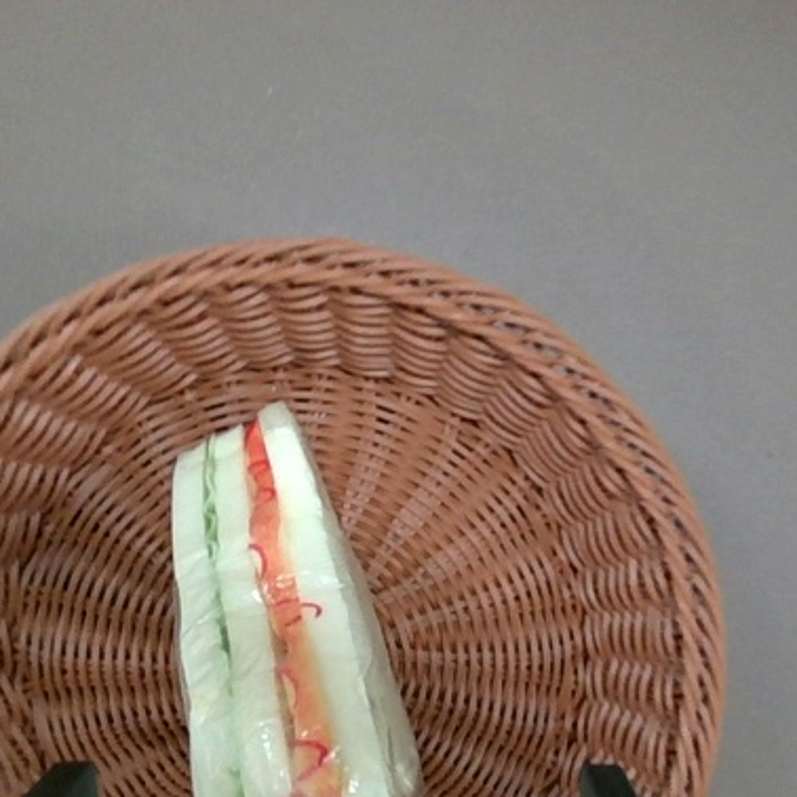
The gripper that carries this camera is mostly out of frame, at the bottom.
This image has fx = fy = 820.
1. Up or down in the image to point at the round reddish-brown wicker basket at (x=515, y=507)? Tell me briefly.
The gripper should go up.
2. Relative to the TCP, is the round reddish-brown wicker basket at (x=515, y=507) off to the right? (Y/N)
Y
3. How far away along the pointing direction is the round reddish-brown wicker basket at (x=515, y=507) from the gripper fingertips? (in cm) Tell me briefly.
Still 15.6 cm.
